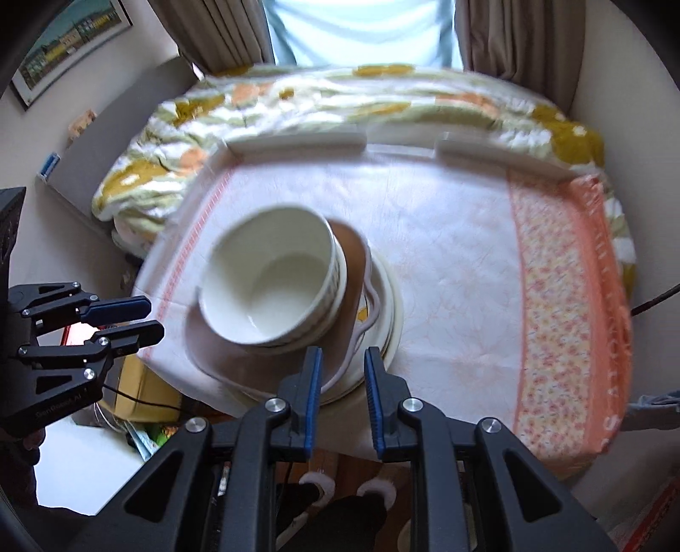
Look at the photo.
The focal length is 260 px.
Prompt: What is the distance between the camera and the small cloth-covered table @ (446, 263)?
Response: Roughly 27.2 cm from the viewpoint.

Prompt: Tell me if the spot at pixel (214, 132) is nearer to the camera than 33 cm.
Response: no

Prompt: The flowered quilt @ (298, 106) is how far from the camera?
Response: About 78.6 cm.

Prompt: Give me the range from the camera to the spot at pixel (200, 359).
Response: Its depth is about 18.4 cm.

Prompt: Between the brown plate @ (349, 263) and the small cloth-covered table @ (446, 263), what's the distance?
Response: About 13.8 cm apart.

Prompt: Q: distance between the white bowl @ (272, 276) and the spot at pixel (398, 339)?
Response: That's roughly 12.5 cm.

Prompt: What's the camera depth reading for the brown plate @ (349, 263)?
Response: Roughly 19.1 cm from the viewpoint.

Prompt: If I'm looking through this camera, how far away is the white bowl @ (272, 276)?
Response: Around 23.5 cm.

